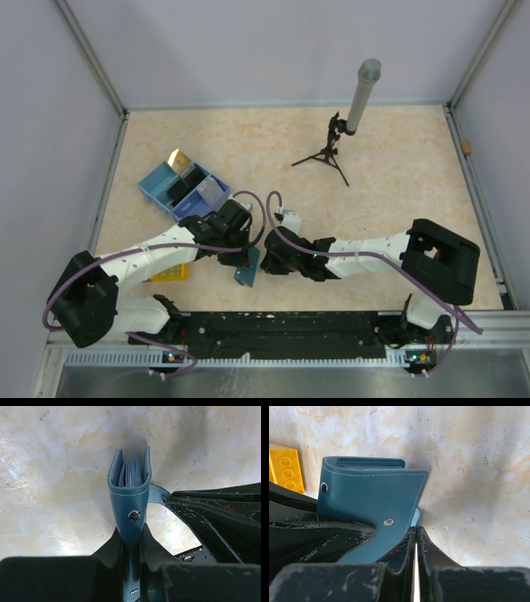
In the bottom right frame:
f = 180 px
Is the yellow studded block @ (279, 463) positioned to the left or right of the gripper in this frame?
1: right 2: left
2: left
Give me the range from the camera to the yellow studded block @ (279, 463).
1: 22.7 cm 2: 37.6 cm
1: 22.7 cm
